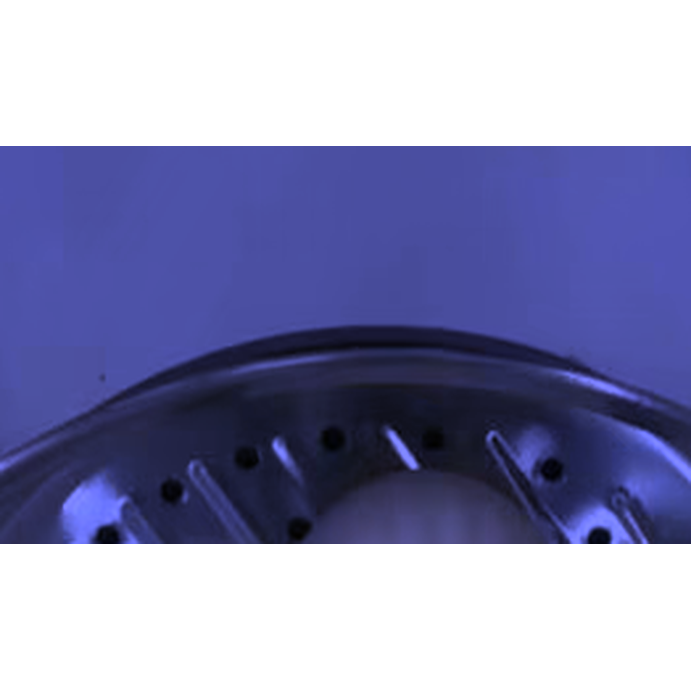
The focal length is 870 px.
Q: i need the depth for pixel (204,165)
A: ~385 mm.
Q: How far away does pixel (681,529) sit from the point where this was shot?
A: ~244 mm.
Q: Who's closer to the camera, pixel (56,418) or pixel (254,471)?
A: Pixel (254,471).
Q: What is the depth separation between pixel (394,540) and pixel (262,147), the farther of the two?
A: ~148 mm.
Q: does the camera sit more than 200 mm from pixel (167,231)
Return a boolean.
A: True
